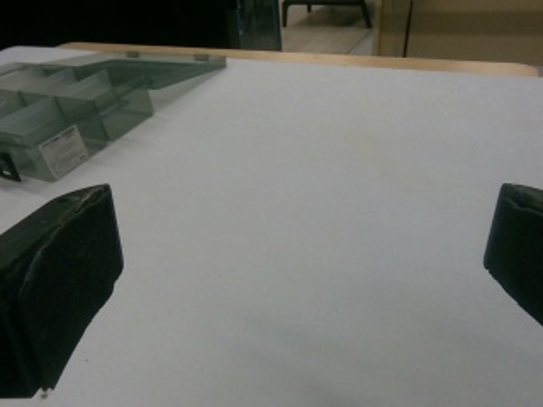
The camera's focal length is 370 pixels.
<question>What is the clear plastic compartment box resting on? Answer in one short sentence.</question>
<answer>The clear plastic compartment box is resting on the white tabletop.</answer>
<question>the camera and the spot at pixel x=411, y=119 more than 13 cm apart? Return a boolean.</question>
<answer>True</answer>
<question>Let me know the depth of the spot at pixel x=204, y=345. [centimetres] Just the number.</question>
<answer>16.4</answer>
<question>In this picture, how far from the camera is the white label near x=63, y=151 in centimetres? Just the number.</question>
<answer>28.5</answer>
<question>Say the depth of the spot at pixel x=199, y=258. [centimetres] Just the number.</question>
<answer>20.7</answer>
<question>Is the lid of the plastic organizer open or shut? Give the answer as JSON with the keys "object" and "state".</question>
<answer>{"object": "plastic organizer lid", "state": "open"}</answer>
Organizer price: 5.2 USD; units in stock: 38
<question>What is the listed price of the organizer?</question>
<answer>5.2 USD</answer>
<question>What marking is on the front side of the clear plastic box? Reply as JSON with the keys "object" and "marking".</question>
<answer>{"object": "clear plastic box", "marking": "white label with printed text"}</answer>
